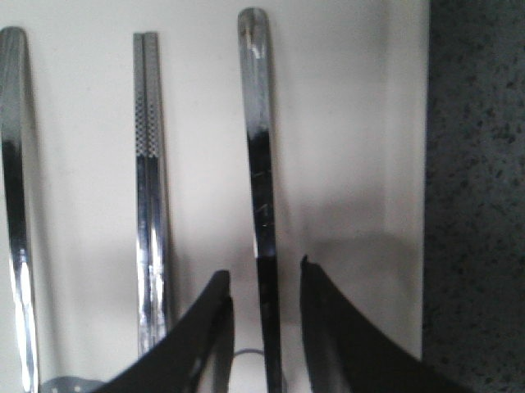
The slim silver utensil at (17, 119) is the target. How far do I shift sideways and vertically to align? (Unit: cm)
8.5 centimetres to the left / 4.4 centimetres up.
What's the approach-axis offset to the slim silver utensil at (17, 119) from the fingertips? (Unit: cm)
3.9 centimetres.
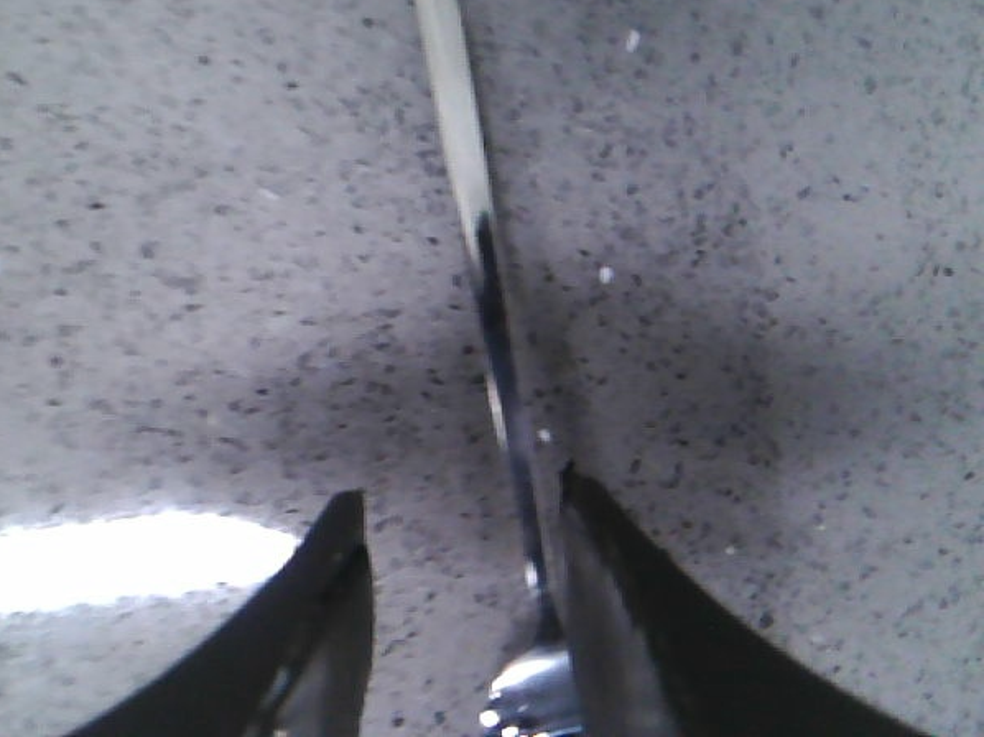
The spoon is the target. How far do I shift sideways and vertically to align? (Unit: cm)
1.4 centimetres to the right / 6.8 centimetres down.
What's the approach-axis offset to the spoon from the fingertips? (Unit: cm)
3.9 centimetres.
